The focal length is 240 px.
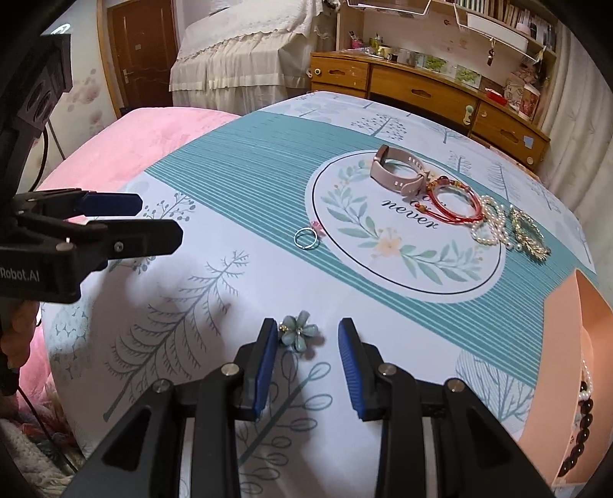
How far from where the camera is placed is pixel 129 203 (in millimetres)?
145

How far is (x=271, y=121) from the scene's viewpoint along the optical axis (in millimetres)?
314

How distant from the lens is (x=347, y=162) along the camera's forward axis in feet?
0.77

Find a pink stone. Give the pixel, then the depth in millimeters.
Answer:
(306,238), 170 millimeters

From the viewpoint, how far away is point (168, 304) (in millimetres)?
137

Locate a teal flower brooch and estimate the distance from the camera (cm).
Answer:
(298, 334), 12.2 cm

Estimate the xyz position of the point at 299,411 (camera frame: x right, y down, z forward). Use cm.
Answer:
(-0.4, 7.5, 10.3)

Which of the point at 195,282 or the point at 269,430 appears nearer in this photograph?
the point at 269,430

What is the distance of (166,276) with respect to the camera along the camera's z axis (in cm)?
15.1

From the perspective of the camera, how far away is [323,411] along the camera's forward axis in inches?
4.03

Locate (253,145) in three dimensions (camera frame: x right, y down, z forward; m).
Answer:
(-0.068, -0.148, 0.262)

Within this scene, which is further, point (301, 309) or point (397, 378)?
point (301, 309)

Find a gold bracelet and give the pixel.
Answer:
(530, 236)

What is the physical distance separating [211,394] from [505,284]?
21.3cm

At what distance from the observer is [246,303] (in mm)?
139

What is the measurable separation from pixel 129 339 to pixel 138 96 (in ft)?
10.16

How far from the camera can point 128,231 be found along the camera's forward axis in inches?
3.24

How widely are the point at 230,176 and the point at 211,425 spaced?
0.739 ft

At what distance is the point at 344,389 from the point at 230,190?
0.626 feet

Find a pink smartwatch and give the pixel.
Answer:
[396,172]

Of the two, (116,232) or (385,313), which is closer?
(116,232)

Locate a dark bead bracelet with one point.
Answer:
(582,434)

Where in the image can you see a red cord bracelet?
[455, 201]
